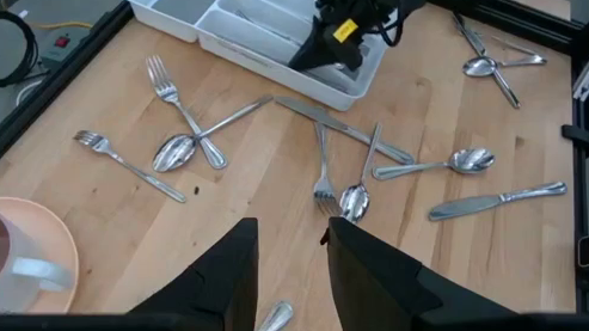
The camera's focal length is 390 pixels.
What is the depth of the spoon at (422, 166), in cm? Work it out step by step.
True size ≈ 17.4 cm
Opposite edges: (372, 171), (494, 159)
Size in the image = √((494 - 372)² + (171 - 159)²) = 123 px
Depth = focal length × true size / size in the image = 390 × 17.4 / 123 = 55.2 cm
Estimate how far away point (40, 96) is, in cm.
49.9
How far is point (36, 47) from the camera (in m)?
1.529
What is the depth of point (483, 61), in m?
0.653
